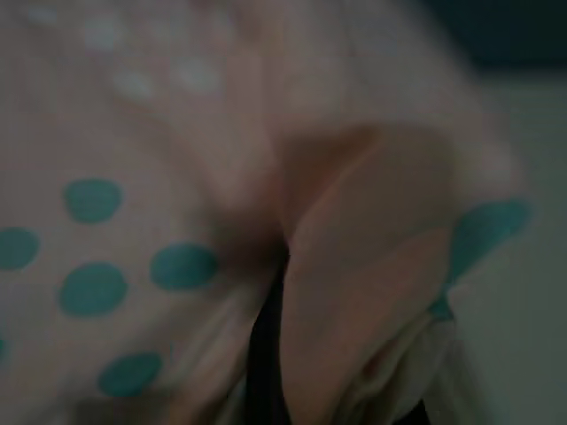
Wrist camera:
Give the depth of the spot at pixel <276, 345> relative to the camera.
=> Approx. 6.7 centimetres
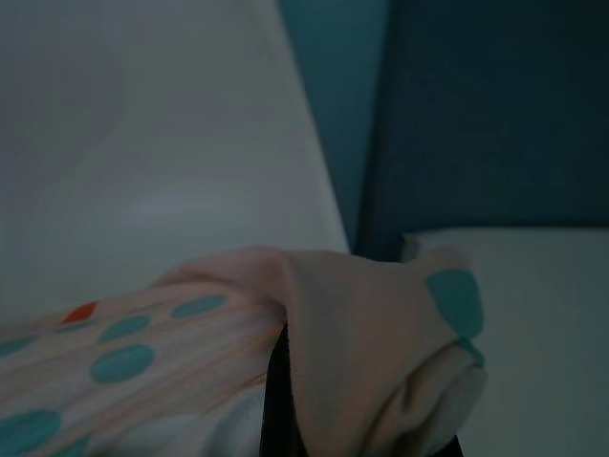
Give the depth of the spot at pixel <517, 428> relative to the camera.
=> Approx. 35.8 centimetres
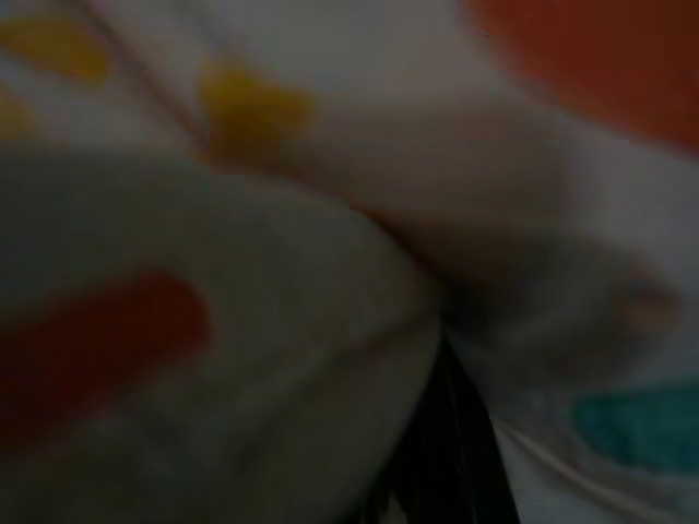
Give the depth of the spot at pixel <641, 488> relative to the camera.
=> Approx. 7.2 centimetres
